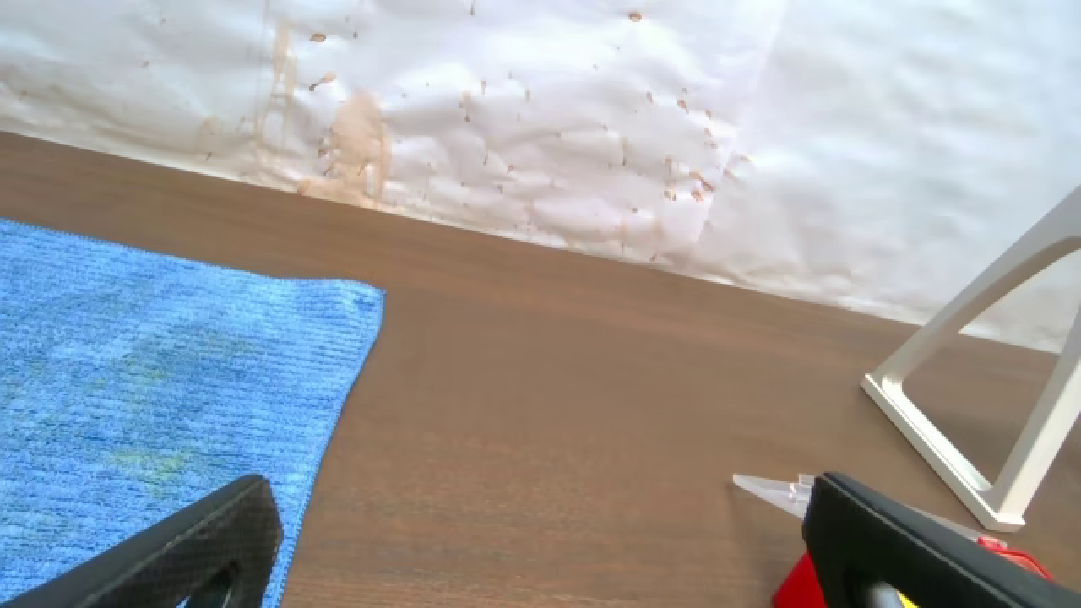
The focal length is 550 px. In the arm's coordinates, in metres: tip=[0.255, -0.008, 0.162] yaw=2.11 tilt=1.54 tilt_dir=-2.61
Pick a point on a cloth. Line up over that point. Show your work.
Cloth: at (137, 406)
Going straight down, the gripper lands: below the picture
Offset right in the picture ≈ -0.185 m
Offset up in the picture ≈ 0.147 m
Picture right, in the arm's axes = (cos(yaw), sin(yaw)) = (cos(2.11), sin(2.11)) = (-0.513, 0.858)
Picture up, in the arm's axes = (-sin(yaw), cos(yaw)) = (-0.858, -0.513)
Move = offset right × picture right + offset up × picture up = -0.185 × (-0.513, 0.858) + 0.147 × (-0.858, -0.513) = (-0.031, -0.234) m
New position = tip + move = (0.255, -0.008) + (-0.031, -0.234) = (0.224, -0.242) m
Length of the move = √((-0.031)² + (-0.234)²) = 0.236 m
Already lined up (within 0.02 m)? 0.236 ≥ 0.02, so no
